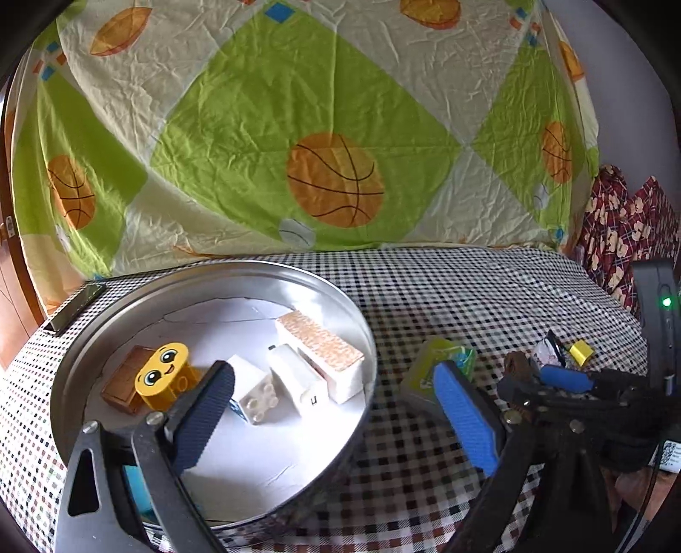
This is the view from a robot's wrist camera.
the yellow smiling block at (164, 374) z-depth - 6.5 inches
the green-lidded box at (447, 353) distance from lens - 8.2 inches
depth of the round cookie tin at (353, 314) - 7.8 inches
the tan-topped block at (319, 340) camera range - 7.1 inches
depth of the basketball-print sheet at (297, 127) - 12.9 inches
